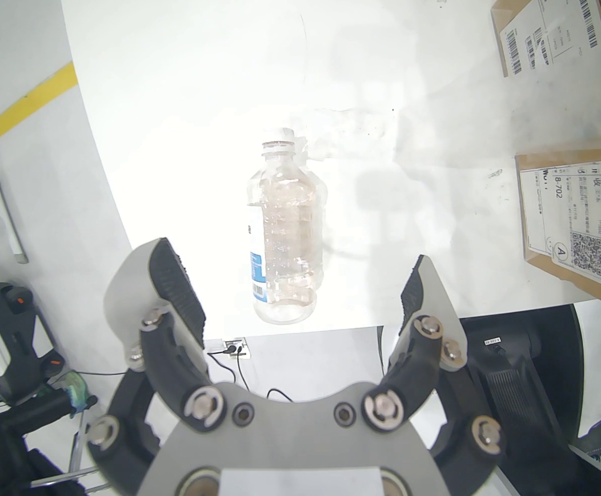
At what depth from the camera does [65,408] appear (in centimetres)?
124.9

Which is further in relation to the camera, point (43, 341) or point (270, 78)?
point (43, 341)

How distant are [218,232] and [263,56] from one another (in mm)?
193

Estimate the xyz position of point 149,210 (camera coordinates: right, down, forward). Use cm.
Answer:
(-19.3, -4.7, 29.8)

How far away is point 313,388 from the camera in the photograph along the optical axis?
3.445 feet

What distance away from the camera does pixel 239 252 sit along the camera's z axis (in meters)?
0.292

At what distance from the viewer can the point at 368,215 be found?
25.4cm

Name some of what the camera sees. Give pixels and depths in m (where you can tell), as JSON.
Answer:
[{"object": "clear plastic water bottle", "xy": [286, 221]}, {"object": "white bench", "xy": [185, 104], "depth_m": 0.254}]

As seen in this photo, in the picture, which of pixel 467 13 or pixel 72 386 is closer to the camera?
pixel 467 13

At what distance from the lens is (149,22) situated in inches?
9.26

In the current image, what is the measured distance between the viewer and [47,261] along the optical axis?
1.167 m

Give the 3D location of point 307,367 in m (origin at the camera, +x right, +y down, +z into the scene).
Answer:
(0.028, 0.513, 1.027)

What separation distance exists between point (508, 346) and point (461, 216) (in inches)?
24.30

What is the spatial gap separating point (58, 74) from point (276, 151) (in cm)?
134.8

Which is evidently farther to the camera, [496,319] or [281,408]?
[496,319]

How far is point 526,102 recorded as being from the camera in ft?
0.591

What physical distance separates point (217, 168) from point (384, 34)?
0.209 m

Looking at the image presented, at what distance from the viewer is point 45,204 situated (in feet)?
3.524
